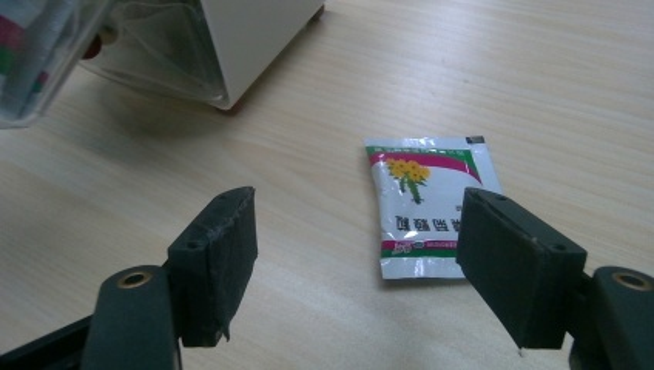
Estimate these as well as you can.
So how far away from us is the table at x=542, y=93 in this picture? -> Roughly 0.217 m from the viewpoint.
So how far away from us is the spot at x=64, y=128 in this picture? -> Roughly 0.201 m from the viewpoint.
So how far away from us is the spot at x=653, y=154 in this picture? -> Roughly 0.187 m from the viewpoint.
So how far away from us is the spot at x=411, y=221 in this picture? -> Roughly 0.152 m from the viewpoint.
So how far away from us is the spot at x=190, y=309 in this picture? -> Roughly 0.069 m from the viewpoint.
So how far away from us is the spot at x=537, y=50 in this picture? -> Roughly 0.245 m from the viewpoint.
